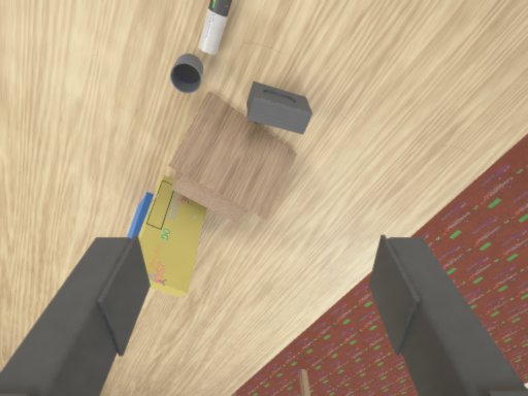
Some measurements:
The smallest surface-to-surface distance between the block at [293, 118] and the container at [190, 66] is 5.3 cm.
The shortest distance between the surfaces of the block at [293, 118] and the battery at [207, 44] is 4.8 cm.
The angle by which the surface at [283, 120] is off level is 0°.
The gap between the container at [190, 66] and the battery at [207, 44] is 1.2 cm.
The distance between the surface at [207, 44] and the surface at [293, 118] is 10.9 cm.
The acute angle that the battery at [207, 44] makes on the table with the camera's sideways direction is 68°.
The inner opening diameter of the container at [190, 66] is 2.8 cm.
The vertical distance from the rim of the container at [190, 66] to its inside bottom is 2.2 cm.
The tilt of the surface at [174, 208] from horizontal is 78°.
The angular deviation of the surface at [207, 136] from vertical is 47°.
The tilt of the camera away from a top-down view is 41°.
